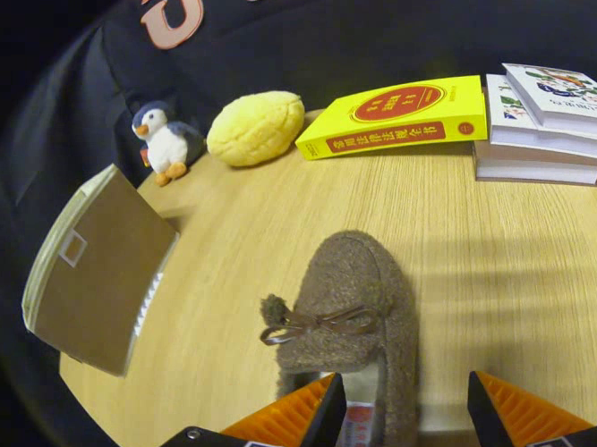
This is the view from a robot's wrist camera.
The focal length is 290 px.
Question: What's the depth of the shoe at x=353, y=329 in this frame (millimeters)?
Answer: 164 mm

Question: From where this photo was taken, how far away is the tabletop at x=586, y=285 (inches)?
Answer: 5.9 in

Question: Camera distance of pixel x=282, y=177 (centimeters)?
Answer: 44.5 cm

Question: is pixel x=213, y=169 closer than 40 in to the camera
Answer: Yes

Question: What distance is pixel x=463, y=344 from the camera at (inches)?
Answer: 6.9 in

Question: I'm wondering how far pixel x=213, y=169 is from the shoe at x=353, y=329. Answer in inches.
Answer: 19.9 in

